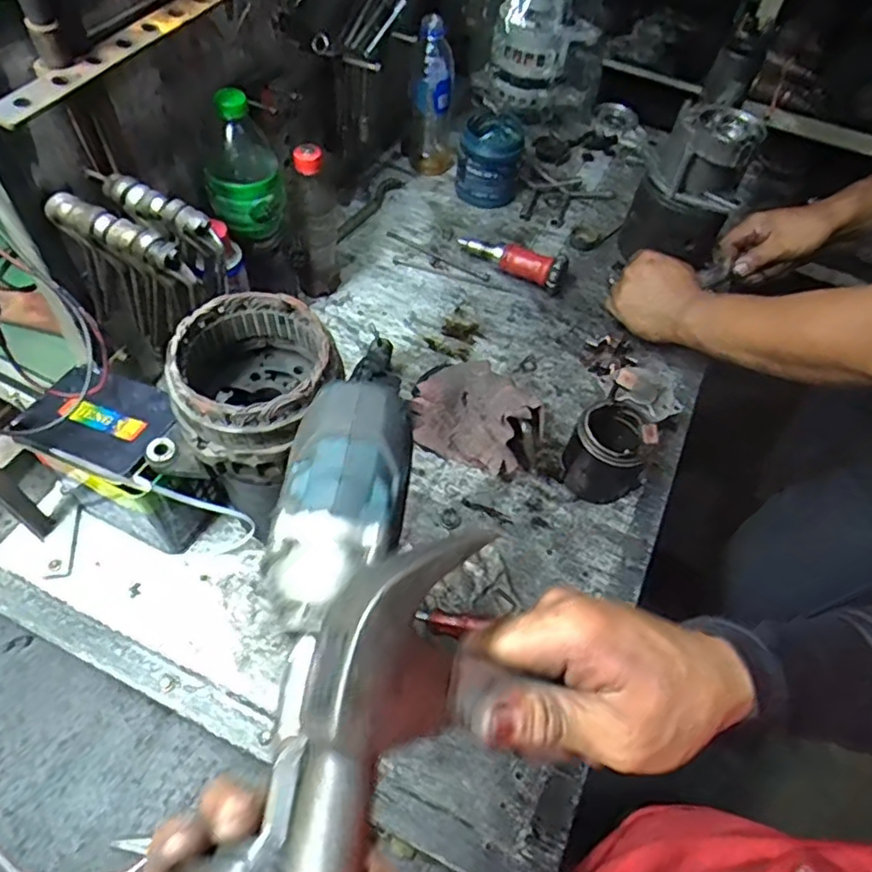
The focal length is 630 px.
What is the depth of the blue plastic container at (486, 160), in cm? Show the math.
Opposite edges: (488, 111), (488, 209)
Real span ≈ 14.5 cm
Apparent span = 209 − 111 = 98 px
Distance from the camera = focal length × real span ÷ apparent span = 630 × 14.5 ÷ 98 = 93.2 cm
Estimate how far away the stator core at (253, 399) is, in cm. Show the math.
Opposite edges: (253, 291), (253, 482)
Real span ≈ 14.8 cm
Apparent span = 482 − 291 = 191 px
Distance from the camera = focal length × real span ÷ apparent span = 630 × 14.8 ÷ 191 = 48.8 cm
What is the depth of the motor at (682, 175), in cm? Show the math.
Opposite edges: (725, 106), (668, 255)
Real span ≈ 21.0 cm
Apparent span = √((725 − 668)² + (255 − 106)²) = 160 px
Distance from the camera = focal length × real span ÷ apparent span = 630 × 21.0 ÷ 160 = 82.7 cm
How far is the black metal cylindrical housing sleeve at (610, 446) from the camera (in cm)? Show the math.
Opposite edges: (605, 400), (605, 504)
Real span ≈ 10.9 cm
Apparent span = 504 − 400 = 104 px
Distance from the camera = focal length × real span ÷ apparent span = 630 × 10.9 ÷ 104 = 66.0 cm
